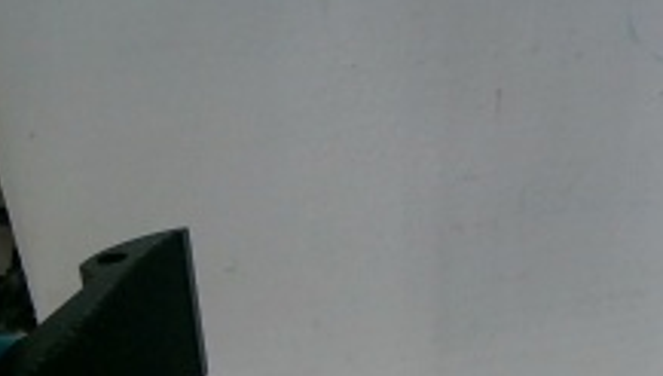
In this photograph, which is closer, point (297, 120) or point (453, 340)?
point (297, 120)

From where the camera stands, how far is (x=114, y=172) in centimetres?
33.5

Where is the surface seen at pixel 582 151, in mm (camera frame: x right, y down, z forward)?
(127, -19, 324)

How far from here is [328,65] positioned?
316 millimetres

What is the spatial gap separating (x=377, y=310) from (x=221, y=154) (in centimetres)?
11.4

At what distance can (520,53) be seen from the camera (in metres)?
0.311

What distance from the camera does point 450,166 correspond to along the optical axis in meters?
0.329

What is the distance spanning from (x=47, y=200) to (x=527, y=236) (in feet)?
0.779

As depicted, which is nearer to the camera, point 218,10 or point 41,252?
point 218,10

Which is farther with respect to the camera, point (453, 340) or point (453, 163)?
point (453, 340)

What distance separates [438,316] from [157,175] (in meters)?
0.160

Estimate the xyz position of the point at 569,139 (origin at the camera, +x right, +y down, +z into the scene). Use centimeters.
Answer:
(12.0, -2.5, 32.3)

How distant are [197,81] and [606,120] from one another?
0.653ft

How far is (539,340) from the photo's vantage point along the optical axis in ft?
1.181

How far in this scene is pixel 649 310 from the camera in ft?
1.155

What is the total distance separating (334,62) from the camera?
1.035 feet

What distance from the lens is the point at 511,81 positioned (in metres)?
0.315

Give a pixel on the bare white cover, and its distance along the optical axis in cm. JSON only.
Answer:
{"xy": [478, 120], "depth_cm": 32.1}
